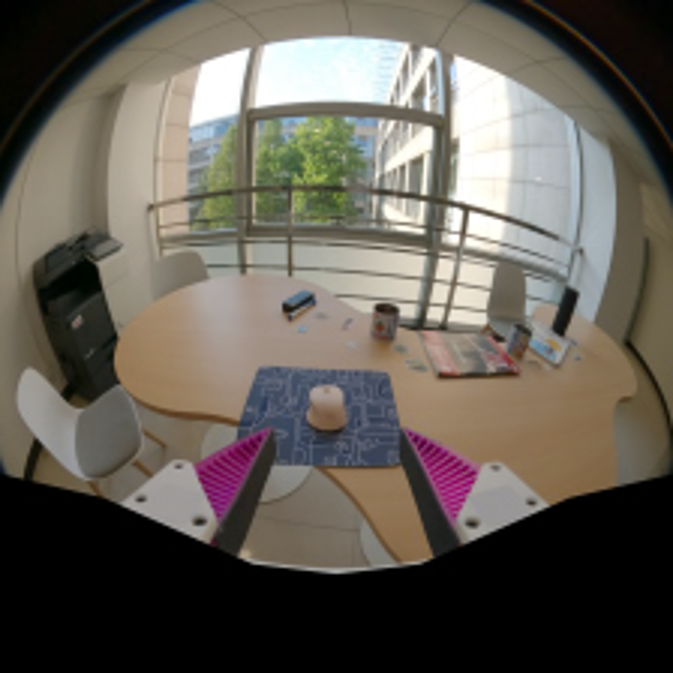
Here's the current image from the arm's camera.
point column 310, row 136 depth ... 1.56 m.
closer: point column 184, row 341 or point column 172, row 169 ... Point column 184, row 341.
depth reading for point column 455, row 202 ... 1.59 m.
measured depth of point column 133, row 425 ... 0.69 m.
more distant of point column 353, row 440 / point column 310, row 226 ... Point column 310, row 226.
